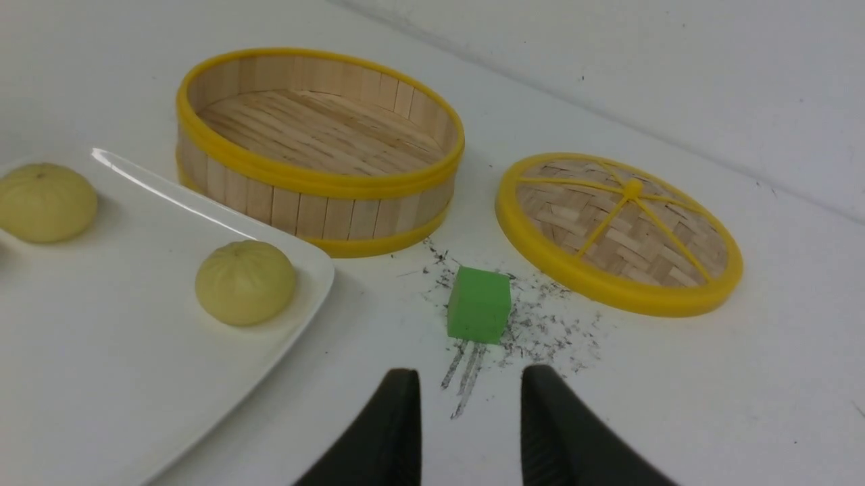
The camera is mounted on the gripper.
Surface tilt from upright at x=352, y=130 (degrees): 89
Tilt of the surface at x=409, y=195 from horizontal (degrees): 85
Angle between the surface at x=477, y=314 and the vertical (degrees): 6
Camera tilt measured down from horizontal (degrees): 36
